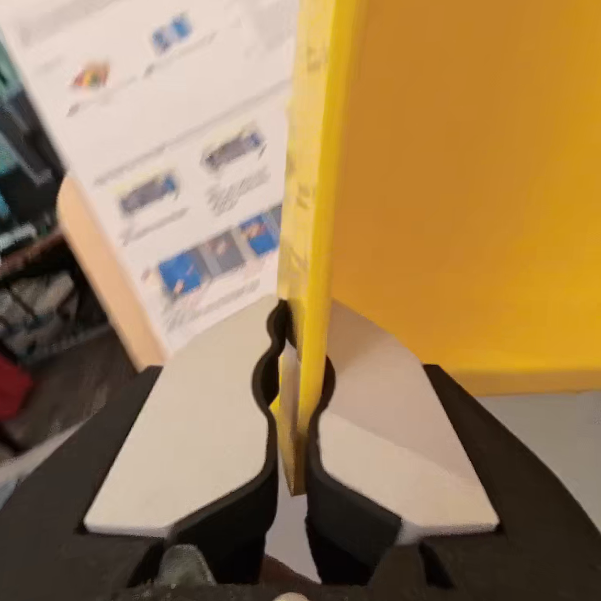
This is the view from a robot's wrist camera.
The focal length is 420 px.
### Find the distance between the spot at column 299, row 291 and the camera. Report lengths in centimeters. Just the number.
9.6

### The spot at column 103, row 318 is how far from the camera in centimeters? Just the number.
269.4

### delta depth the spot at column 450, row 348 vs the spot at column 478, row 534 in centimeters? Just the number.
10.6

